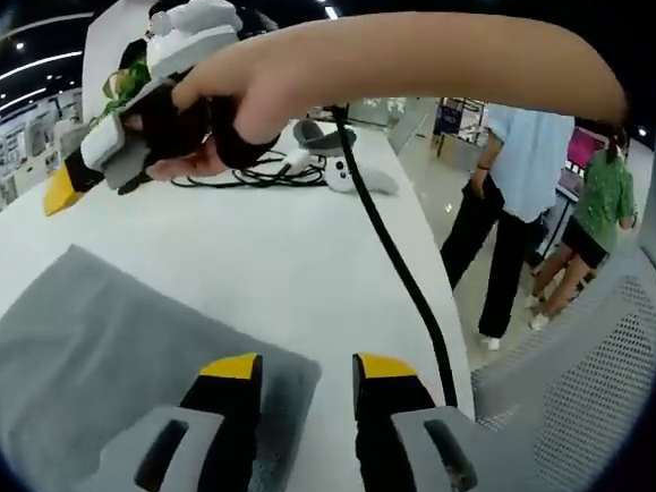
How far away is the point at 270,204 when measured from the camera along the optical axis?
33.5 cm

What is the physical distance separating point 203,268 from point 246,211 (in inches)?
4.82

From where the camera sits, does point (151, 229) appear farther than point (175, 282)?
Yes

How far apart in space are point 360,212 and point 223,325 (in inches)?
10.05

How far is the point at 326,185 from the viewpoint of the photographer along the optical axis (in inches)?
16.73

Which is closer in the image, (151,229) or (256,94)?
(256,94)

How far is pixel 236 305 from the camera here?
181mm

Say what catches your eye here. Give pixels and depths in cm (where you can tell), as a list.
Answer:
- black cable (399, 265)
- mesh chair (573, 367)
- white table (303, 254): 25.1 cm
- grey towel (98, 356)

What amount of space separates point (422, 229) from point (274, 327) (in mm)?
261

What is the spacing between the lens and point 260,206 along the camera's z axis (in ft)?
1.066

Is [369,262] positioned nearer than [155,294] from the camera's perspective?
No

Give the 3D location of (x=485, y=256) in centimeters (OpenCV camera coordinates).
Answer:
(154.0, 10.5, 197.8)

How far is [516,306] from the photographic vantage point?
58.89 inches

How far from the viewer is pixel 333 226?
0.308m

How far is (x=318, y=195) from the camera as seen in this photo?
0.385 meters

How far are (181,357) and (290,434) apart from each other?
3.51 inches

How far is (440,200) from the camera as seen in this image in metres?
2.898

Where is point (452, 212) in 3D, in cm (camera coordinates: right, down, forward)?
(153.2, -40.6, 264.7)
